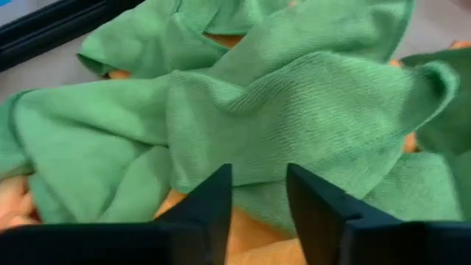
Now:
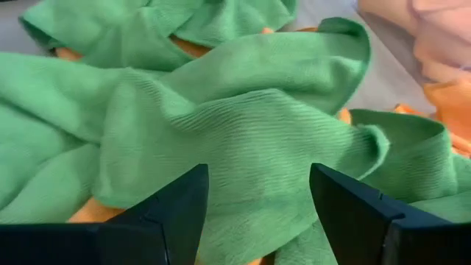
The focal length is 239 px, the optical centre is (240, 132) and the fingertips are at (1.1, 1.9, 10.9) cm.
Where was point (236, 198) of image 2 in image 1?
[307, 159]
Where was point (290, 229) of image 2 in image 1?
[364, 183]
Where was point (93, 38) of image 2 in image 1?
[137, 54]
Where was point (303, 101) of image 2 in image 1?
[351, 55]
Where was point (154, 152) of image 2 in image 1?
[217, 138]
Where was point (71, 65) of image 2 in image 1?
[125, 82]
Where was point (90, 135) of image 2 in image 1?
[155, 139]
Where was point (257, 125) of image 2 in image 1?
[311, 87]
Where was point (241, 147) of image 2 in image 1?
[300, 111]
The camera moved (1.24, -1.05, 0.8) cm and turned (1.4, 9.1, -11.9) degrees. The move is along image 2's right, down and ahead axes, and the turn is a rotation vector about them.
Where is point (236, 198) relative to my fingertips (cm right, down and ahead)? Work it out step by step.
Same point in image 1: (307, 159)
Lens distortion: small
Corrected for the turn = (307, 159) rotated by (-1.4, -9.1, 11.9) degrees = (261, 173)
Shift in x = 261 - 236 = 25 px
Pixels from centre = 261 - 240 = 21 px
Depth = (focal length * move right - pixels from centre * move ahead) / shift = (239 * 1.24 - 21 * 0.8) / 25 = (296.36 - 16.8) / 25 = 279.56 / 25 = 11.2 cm
Right of the camera = (x - centre x) * depth / focal length = (236 - 240) * 11.2 / 239 = -0.2 cm
Down from the camera = (y - centre y) * depth / focal length = (198 - 132) * 11.2 / 239 = 3.1 cm
Offset = (right, down, depth) - fingertips = (-0.2, 3.1, 11.2) - (1.1, 1.9, 10.9) = (-1.3, 1.2, 0.3) cm
Between the fingers? maybe
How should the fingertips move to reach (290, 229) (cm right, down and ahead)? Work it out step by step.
Same point in image 1: (364, 183)
Lens distortion: small
Corrected for the turn = (364, 183) rotated by (-1.4, -9.1, 11.9) degrees = (307, 205)
Shift in y = 205 - 229 = -24 px
Pixels from centre = 205 - 132 = 73 px
Depth = (focal length * move down - pixels from centre * move ahead) / shift = (239 * (-1.05) - 73 * 0.8) / (-24) = (-250.95 - 58.4) / (-24) = -309.35 / (-24) = 12.9 cm
Right of the camera = (x - centre x) * depth / focal length = (290 - 240) * 12.9 / 239 = 2.7 cm
Down from the camera = (y - centre y) * depth / focal length = (229 - 132) * 12.9 / 239 = 5.2 cm
Offset = (right, down, depth) - fingertips = (2.7, 5.2, 12.9) - (1.1, 1.9, 10.9) = (1.6, 3.3, 2.0) cm
Between the fingers? no
